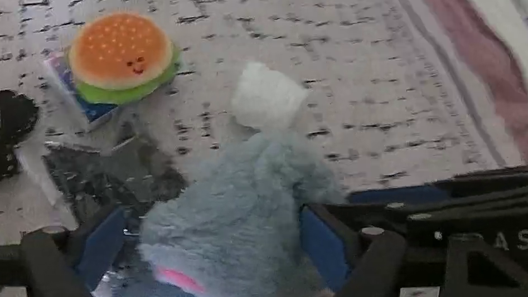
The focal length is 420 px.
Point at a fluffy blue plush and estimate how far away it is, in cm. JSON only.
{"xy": [226, 241], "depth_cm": 15.0}
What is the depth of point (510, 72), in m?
0.385
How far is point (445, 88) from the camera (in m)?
0.372
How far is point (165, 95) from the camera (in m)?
0.268
